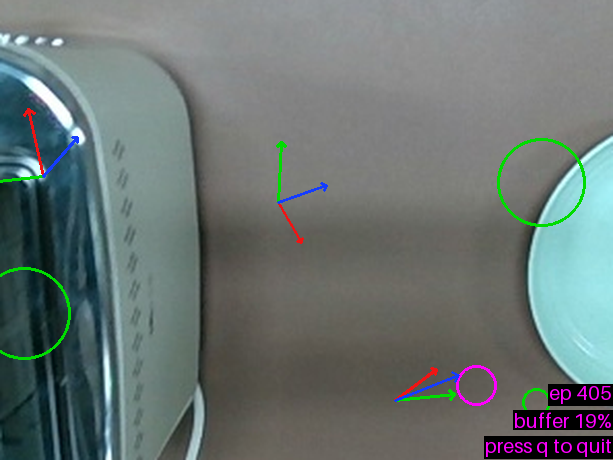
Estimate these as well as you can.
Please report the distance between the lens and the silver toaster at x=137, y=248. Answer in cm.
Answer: 39.9
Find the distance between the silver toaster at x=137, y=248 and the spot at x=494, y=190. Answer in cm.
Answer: 23.3
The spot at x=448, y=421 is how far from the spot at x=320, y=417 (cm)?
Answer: 8.9
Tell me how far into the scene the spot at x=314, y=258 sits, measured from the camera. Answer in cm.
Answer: 53.1
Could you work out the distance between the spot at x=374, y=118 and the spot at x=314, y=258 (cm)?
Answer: 9.9
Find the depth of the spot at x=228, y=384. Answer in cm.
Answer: 55.5
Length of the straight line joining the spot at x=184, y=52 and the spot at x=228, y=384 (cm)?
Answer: 22.1
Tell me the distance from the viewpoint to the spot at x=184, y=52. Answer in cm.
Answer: 51.3
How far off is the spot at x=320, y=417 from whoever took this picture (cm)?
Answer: 55.3
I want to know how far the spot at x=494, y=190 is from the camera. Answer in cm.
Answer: 50.9
